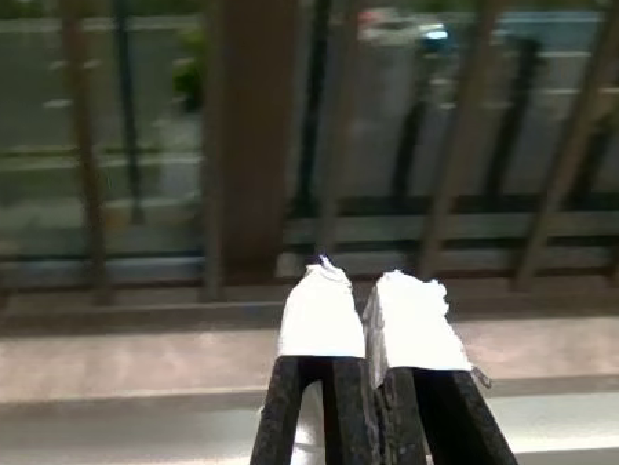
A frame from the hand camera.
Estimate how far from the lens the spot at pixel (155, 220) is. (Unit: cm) Approximately 100.7 centimeters.
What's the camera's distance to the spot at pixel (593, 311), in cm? Approximately 109.8 centimeters.
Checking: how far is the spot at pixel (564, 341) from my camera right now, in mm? Around 1081 millimeters.
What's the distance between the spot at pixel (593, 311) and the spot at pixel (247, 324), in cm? It's about 42.6 centimeters.
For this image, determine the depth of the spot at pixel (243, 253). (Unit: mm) Roughly 1017 millimeters.
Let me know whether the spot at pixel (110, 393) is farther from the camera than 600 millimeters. yes
